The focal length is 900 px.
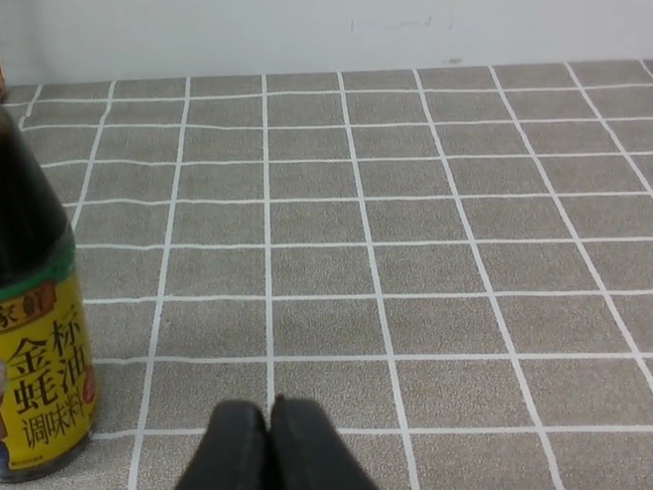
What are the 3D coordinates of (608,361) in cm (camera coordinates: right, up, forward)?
(11.2, -4.6, 37.5)

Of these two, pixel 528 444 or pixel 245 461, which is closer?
pixel 245 461

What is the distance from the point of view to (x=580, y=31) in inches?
23.67

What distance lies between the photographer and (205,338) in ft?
1.243

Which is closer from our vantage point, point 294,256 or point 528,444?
point 528,444

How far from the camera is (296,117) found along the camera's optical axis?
0.547 m

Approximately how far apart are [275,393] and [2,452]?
10.6 cm

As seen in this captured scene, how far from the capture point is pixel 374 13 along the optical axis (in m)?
0.581

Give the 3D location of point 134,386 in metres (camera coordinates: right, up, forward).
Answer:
(-0.076, -0.056, 0.353)

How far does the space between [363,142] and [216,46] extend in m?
0.132

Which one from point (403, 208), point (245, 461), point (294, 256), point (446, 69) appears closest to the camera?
point (245, 461)

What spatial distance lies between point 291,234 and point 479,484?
0.554 ft

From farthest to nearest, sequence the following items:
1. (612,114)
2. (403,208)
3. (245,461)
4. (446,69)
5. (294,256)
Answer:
(446,69) → (612,114) → (403,208) → (294,256) → (245,461)

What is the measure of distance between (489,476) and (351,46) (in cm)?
34.5

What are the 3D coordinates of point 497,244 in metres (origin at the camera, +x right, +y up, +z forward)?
(0.081, 0.001, 0.441)

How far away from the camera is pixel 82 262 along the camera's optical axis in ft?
1.380

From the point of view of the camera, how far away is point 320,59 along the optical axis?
23.47 inches

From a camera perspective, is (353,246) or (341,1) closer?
(353,246)

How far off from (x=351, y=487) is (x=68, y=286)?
0.215 metres

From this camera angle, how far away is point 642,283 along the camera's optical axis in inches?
16.46

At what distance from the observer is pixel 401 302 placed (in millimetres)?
402

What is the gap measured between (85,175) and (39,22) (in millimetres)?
140

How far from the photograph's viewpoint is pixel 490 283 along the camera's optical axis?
415mm
